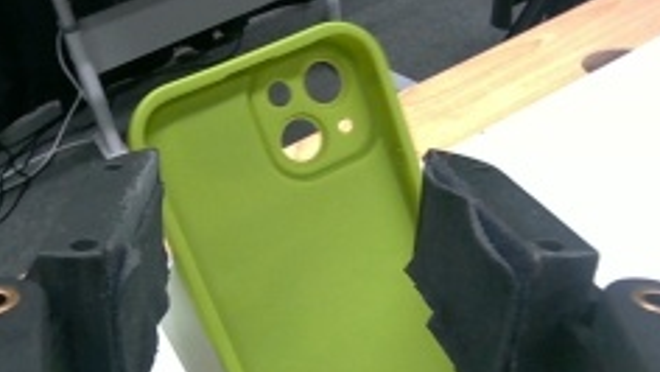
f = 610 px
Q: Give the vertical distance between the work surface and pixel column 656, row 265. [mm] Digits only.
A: 0
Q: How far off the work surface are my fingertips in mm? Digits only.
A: 136
